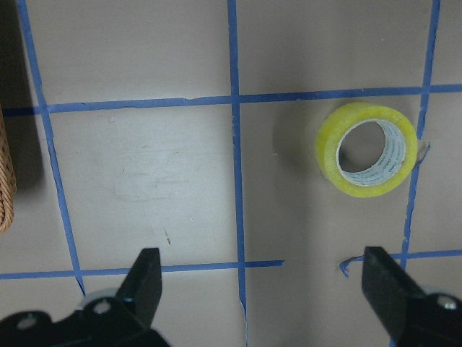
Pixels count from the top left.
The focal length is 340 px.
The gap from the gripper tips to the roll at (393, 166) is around 31.8 cm.
